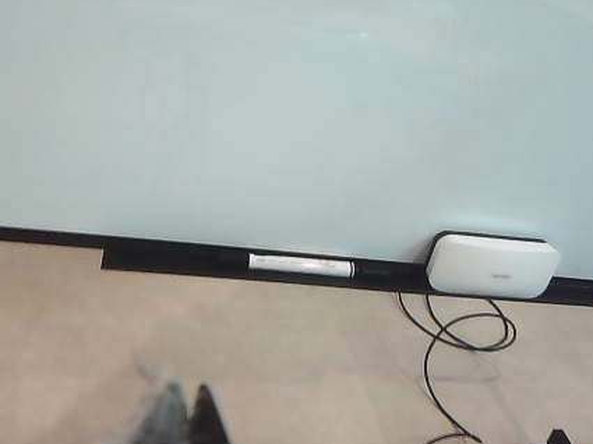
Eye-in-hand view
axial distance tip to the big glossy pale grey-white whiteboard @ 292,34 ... 436 millimetres.
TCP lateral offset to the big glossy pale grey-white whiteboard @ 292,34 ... 43 millimetres right.
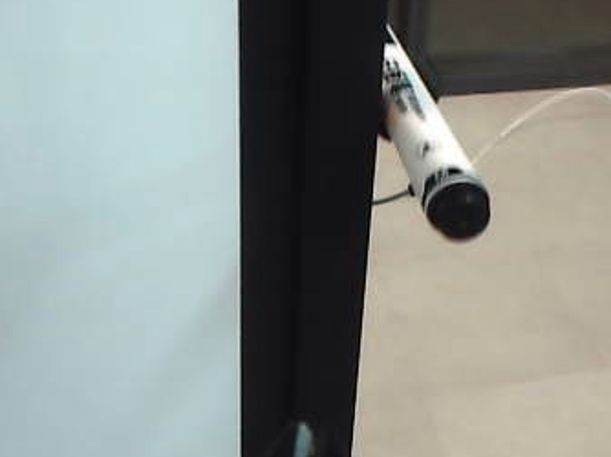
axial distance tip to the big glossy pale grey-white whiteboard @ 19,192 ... 117 millimetres.
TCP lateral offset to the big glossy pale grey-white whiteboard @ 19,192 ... 94 millimetres left.
